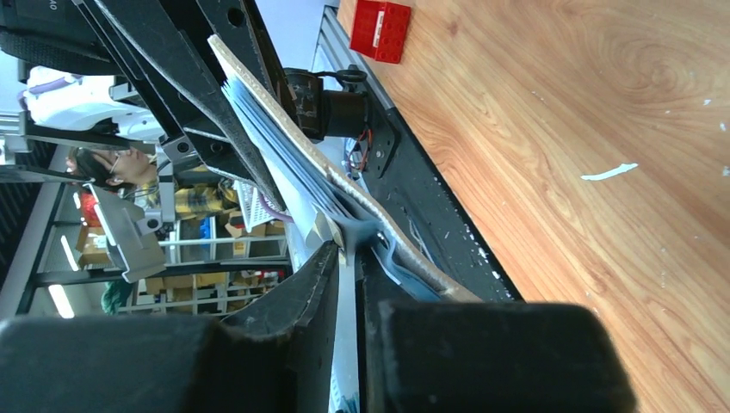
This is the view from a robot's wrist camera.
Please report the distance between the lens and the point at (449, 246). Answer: 0.364 metres.
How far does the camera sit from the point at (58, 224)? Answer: 4.018 metres.
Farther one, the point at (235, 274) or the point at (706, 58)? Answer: The point at (235, 274).
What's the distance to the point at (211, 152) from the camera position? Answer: 0.195 metres.
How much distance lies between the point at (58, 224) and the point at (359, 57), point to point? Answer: 4.814 metres.
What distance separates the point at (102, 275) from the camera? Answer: 3.949 metres.
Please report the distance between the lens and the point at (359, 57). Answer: 0.561 metres.
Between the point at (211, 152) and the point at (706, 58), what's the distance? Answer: 0.251 metres.
